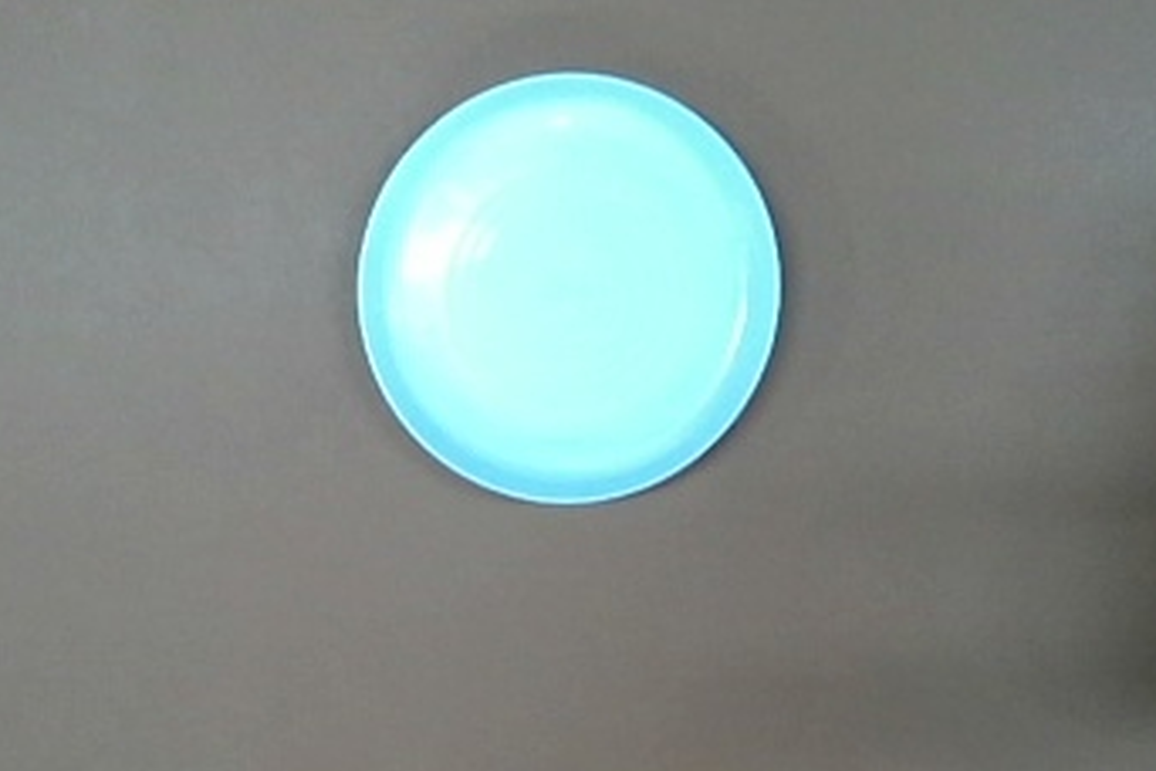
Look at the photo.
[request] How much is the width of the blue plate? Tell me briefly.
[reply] Looks like 18 centimeters.
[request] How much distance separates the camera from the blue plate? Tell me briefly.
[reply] 58 centimeters.
